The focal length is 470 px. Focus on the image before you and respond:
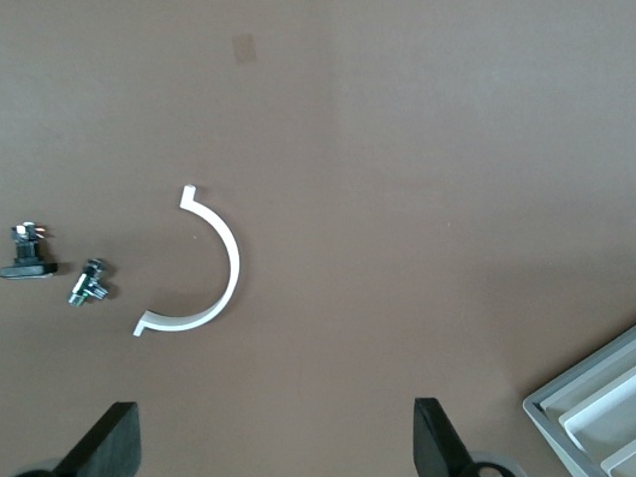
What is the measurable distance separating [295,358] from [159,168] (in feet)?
0.941

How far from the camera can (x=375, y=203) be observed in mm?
559

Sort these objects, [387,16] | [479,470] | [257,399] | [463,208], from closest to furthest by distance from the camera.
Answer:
[479,470] → [387,16] → [463,208] → [257,399]

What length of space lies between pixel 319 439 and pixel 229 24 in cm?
52.5

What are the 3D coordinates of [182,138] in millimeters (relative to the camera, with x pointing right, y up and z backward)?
(-157, 115, -531)

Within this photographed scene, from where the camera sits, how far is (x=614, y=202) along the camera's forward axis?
0.573 m

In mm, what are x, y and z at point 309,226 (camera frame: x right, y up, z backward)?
(-10, 15, -560)

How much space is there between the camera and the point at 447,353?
1.981ft

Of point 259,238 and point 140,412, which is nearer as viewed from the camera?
point 259,238

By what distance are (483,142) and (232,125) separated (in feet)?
0.965

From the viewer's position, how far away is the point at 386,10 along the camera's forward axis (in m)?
0.515

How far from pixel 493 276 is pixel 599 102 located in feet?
0.781

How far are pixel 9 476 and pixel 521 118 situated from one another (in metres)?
0.795

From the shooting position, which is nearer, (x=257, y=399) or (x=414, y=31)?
(x=414, y=31)

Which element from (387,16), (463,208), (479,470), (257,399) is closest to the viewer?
(479,470)

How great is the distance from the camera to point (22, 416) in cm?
59.1

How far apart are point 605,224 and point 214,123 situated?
0.489 metres

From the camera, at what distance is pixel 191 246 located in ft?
1.829

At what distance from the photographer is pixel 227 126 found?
53.1cm

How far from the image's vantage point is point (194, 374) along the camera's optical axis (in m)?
0.591

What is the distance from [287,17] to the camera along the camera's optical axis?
511 mm

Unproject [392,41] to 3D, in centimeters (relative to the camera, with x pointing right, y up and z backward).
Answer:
(8.3, 22.2, -52.2)

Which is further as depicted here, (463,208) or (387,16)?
(463,208)
